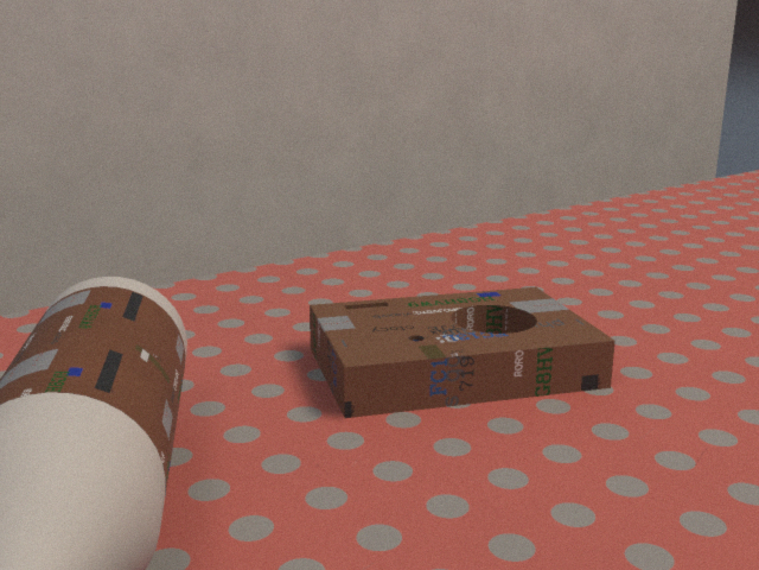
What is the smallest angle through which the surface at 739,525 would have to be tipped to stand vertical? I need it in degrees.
90
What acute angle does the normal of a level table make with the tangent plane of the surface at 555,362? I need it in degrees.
0
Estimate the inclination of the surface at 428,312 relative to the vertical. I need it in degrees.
90
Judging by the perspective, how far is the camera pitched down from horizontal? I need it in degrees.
17
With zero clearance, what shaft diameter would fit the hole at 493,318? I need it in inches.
1.7
